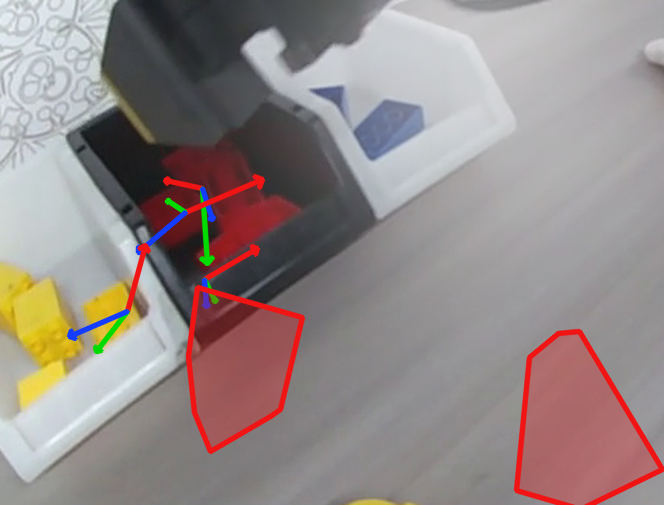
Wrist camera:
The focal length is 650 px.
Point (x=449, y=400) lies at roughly 29.5 cm from the camera.
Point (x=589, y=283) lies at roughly 32.7 cm from the camera.
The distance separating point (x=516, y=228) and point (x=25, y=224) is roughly 32.5 cm.
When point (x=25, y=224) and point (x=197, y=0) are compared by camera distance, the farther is point (x=25, y=224).
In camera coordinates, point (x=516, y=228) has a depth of 36.7 cm.
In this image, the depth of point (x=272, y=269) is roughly 33.3 cm.
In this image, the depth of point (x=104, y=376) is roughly 29.6 cm.
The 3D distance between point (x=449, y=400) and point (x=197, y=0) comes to 20.9 cm.
